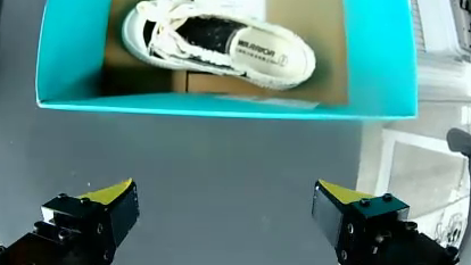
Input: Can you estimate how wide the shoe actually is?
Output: 72 millimetres
